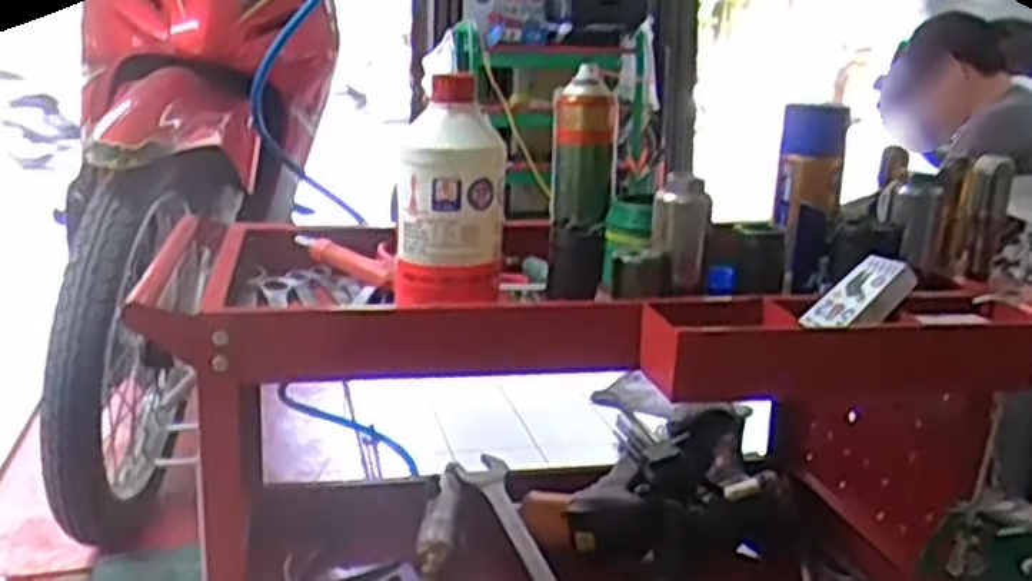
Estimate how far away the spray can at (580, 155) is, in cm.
102.7
